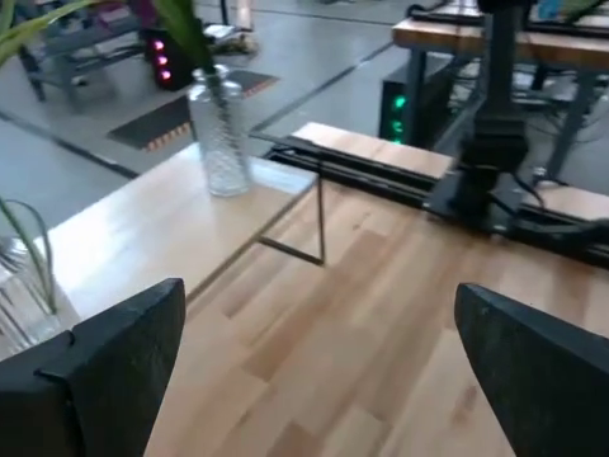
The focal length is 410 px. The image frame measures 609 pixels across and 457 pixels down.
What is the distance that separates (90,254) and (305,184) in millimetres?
237

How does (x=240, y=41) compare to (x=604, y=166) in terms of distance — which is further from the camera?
(x=240, y=41)

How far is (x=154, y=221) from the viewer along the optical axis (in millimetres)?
431

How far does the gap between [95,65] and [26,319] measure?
3.75 metres

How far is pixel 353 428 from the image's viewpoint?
15.82 inches

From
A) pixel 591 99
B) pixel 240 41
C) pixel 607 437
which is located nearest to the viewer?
pixel 607 437

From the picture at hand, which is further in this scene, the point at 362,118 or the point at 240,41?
the point at 240,41

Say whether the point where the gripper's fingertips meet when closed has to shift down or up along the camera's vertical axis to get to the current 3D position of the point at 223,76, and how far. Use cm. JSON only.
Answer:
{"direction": "up", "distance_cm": 17.1}

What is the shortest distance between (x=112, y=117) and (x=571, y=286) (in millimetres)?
3198

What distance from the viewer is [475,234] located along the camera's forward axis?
62.3 centimetres

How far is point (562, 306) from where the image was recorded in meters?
0.51

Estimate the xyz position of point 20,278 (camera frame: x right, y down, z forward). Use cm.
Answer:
(-18.2, 3.2, 25.5)

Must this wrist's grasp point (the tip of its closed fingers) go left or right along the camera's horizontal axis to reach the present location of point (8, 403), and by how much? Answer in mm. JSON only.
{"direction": "left", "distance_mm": 42}

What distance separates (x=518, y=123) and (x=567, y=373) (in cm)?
55.6

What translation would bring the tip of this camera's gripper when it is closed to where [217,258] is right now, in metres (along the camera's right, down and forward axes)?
(-0.088, 0.008, 0.274)

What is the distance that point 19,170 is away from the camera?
8.199 ft

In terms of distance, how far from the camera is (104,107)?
10.432ft

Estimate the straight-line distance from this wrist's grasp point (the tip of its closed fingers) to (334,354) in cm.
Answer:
38.0

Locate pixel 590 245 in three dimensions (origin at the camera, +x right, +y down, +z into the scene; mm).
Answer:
(385, 23, 563)

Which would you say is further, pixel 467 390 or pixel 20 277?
pixel 467 390

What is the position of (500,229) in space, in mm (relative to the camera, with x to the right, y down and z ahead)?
(280, 1, 597)

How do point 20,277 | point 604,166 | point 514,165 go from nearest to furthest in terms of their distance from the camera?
point 20,277
point 514,165
point 604,166

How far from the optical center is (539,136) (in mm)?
2296

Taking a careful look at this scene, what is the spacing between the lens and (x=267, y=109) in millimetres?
2974

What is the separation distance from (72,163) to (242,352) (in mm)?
2552

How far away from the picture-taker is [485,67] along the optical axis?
1.829ft
